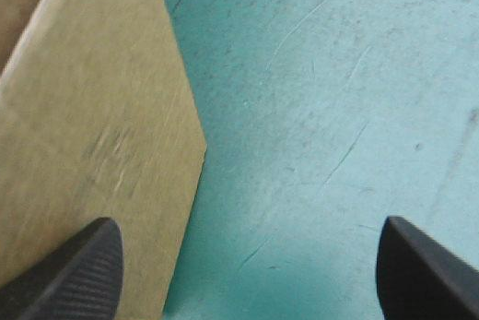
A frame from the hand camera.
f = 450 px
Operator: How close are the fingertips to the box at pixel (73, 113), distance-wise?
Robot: 0.056 metres
